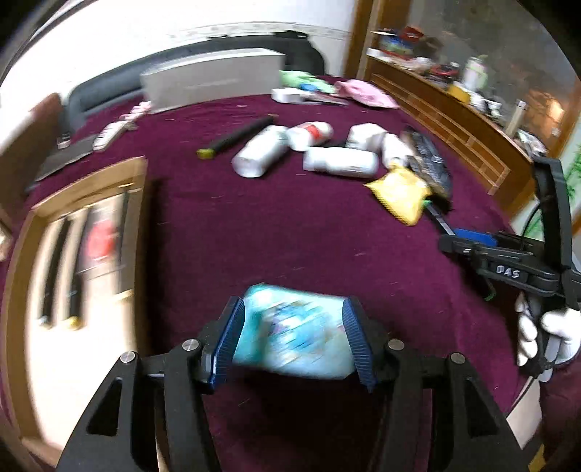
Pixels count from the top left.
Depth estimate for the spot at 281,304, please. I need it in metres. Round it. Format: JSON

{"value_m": 0.13}

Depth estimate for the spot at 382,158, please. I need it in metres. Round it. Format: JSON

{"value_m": 0.30}

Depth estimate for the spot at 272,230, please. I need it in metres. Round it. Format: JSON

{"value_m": 0.21}

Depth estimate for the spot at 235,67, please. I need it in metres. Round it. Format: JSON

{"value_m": 0.32}

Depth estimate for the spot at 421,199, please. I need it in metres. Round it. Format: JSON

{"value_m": 0.23}

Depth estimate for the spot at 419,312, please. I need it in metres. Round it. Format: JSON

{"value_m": 0.17}

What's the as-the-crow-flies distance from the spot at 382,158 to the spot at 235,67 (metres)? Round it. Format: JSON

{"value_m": 0.33}

